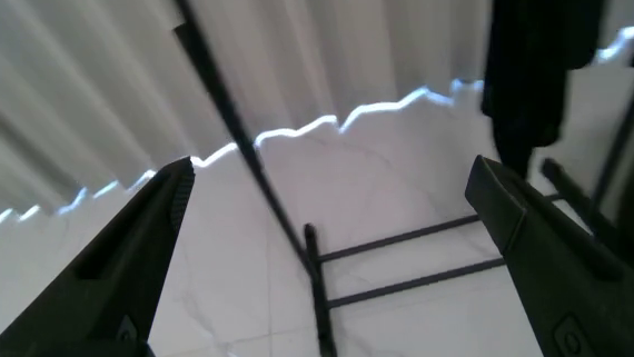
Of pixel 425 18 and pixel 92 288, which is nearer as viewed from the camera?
pixel 92 288

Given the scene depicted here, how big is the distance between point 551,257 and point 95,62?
4.111ft

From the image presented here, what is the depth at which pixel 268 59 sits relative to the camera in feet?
3.823

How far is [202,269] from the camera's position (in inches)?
43.41

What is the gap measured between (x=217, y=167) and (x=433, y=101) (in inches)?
33.14

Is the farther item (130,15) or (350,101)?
(350,101)

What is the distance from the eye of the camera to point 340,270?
999 mm

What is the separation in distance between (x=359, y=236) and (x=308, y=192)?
0.821 feet

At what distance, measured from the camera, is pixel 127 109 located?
3.886 feet

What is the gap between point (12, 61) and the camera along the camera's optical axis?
100.9 cm

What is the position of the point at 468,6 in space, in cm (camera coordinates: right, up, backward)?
(46.5, 53.0, -112.4)

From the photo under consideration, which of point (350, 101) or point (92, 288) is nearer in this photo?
point (92, 288)

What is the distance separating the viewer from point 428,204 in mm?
1080

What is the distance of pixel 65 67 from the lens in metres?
1.052

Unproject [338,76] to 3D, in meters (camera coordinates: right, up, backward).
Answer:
(0.072, 0.348, -1.236)

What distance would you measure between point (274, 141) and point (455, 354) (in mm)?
916

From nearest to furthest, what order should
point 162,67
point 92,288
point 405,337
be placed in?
point 92,288
point 405,337
point 162,67

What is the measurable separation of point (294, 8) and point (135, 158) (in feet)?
2.587

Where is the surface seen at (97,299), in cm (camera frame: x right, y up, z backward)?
(-7.7, -4.2, -12.2)

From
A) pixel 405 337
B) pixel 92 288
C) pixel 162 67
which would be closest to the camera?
pixel 92 288

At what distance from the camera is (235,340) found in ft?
3.028

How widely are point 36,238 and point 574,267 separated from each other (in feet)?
5.600

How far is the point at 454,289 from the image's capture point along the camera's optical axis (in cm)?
88.9
